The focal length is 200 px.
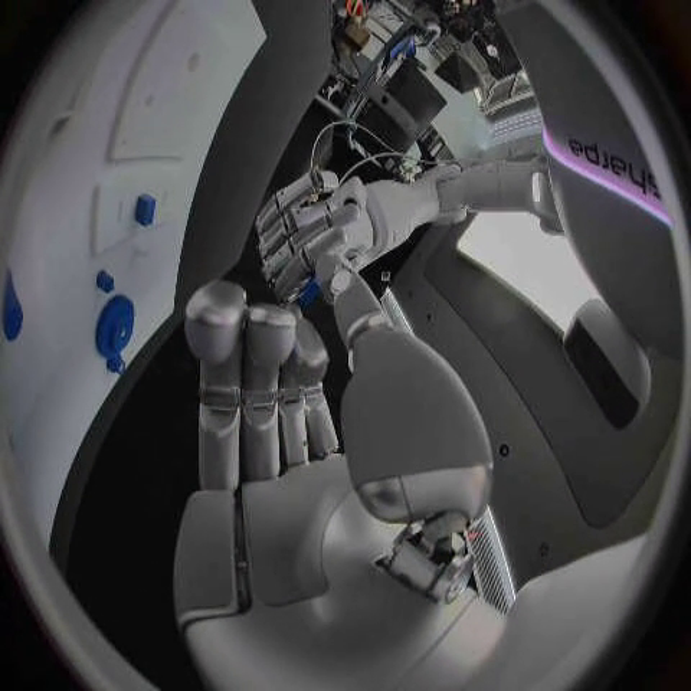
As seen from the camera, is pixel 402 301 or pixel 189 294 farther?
pixel 402 301

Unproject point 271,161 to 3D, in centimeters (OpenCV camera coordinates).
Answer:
(-18.8, -40.1, 41.9)

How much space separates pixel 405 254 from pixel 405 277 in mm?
321

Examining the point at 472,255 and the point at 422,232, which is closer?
the point at 472,255

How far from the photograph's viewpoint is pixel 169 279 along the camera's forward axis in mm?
232

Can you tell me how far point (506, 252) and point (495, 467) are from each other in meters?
1.572

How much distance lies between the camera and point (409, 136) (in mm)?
748

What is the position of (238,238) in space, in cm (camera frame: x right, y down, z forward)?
(-31.1, -26.1, 50.9)

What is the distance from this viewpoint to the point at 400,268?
2972 millimetres

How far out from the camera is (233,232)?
44.9 centimetres

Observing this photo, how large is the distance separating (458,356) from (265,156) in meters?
1.990

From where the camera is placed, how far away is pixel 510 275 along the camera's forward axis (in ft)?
4.379

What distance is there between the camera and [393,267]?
2963mm

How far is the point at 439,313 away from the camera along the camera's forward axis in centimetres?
207.1

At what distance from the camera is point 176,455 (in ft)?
1.438

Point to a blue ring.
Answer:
[115,327]

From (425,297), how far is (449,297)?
0.400 m

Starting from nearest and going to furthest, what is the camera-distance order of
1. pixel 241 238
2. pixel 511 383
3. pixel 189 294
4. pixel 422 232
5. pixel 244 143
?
1. pixel 244 143
2. pixel 189 294
3. pixel 241 238
4. pixel 511 383
5. pixel 422 232
